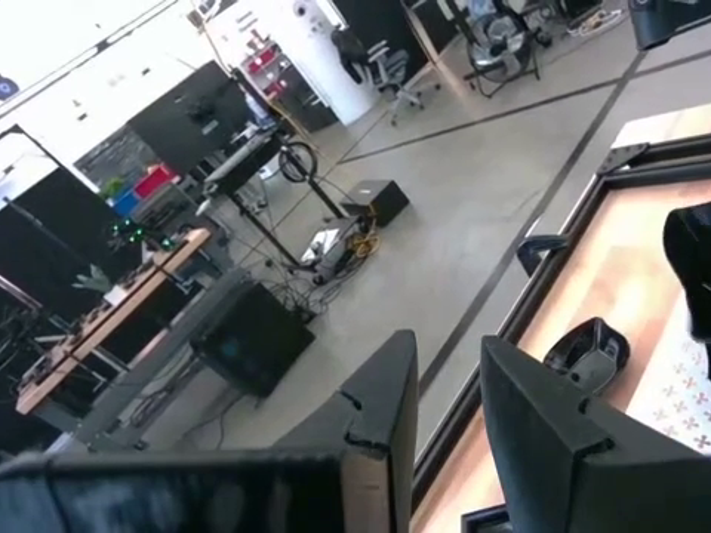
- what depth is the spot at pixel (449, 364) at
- about 1.97 m
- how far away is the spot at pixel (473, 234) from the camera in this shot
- about 2.60 m
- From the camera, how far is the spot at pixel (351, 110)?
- about 5.62 m
